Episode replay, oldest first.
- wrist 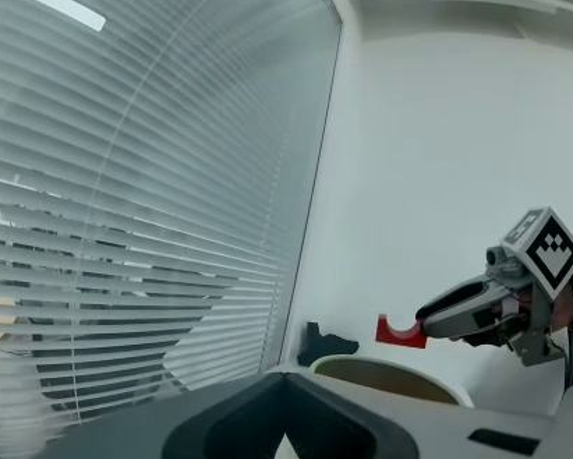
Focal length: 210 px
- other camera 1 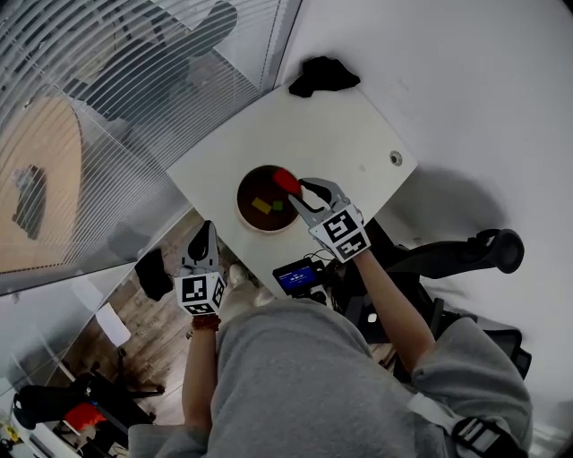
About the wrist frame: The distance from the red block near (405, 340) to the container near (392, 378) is 9 cm.
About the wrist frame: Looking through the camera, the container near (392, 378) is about 23 cm away.
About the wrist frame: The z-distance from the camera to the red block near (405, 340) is 20 cm.
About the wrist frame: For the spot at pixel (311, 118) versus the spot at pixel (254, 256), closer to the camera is the spot at pixel (254, 256).
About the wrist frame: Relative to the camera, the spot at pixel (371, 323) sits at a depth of 77 cm.
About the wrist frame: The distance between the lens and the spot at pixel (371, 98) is 100 cm.
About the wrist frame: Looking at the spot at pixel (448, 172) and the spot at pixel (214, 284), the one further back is the spot at pixel (448, 172).
